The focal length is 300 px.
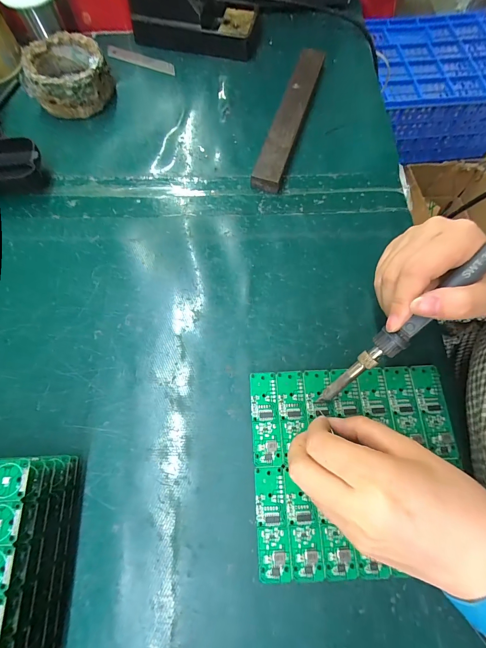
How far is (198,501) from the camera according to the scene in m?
0.222

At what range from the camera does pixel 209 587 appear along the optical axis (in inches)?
7.99

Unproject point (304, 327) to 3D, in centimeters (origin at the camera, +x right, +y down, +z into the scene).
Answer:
(5.4, 0.3, 26.7)

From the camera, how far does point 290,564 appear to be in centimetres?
19.9

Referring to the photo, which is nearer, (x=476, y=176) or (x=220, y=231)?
(x=220, y=231)

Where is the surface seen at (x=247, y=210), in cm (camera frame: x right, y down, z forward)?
(0.4, -11.6, 30.6)

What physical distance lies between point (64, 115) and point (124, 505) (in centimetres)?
40.5

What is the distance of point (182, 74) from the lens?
37.2 centimetres

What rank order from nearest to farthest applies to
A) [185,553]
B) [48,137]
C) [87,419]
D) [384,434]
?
[384,434] → [185,553] → [87,419] → [48,137]

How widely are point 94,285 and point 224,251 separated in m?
0.126

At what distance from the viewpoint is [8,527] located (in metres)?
0.168

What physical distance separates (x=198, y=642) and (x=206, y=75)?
1.780 feet

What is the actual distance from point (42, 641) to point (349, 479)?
216mm

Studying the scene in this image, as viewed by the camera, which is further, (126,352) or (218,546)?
(126,352)

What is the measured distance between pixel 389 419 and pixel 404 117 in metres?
0.963

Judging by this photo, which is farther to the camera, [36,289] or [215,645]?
[36,289]

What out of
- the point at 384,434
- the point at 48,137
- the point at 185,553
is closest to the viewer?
the point at 384,434

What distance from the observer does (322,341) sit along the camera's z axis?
26.4cm

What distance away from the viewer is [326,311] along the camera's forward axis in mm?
271

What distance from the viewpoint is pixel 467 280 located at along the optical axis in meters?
0.185

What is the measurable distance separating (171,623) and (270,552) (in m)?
0.079

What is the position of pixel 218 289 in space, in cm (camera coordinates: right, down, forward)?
(-2.3, -3.2, 27.9)

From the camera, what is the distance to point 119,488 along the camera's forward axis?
22.4 cm
